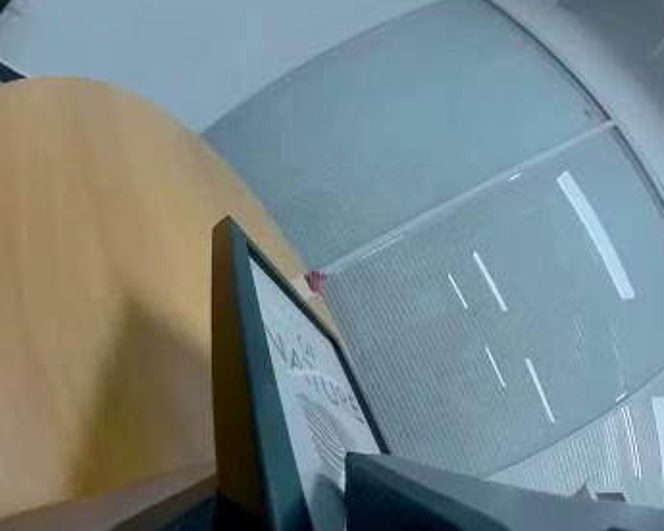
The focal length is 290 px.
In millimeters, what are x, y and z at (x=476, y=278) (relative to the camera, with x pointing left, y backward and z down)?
(-580, -1129, 37)

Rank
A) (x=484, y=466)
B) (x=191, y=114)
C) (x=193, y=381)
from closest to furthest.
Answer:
(x=193, y=381)
(x=484, y=466)
(x=191, y=114)

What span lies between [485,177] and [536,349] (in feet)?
2.419

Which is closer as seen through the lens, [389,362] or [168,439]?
[168,439]

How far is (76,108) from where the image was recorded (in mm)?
234

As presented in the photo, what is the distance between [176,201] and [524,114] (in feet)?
5.080

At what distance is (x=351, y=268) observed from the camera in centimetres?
124.0

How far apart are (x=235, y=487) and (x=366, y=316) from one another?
1139 mm

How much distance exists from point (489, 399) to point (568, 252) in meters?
0.690

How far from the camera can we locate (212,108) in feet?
5.022

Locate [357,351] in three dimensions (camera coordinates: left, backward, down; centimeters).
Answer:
(-10.6, -116.0, 34.9)

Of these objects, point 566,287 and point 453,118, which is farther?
point 453,118

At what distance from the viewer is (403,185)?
1.272 metres

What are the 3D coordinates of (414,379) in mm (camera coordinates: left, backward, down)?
(-338, -1090, 448)

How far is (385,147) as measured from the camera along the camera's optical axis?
1328mm

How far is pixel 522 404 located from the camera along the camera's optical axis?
3.217 feet

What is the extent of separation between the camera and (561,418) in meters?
0.932

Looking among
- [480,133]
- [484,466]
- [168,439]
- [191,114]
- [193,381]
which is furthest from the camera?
[191,114]

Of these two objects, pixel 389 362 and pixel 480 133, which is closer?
pixel 389 362

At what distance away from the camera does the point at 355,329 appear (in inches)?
46.50

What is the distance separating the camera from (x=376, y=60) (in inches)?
56.82

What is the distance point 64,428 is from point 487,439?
1.317m

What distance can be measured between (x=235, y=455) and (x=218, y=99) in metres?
1.847
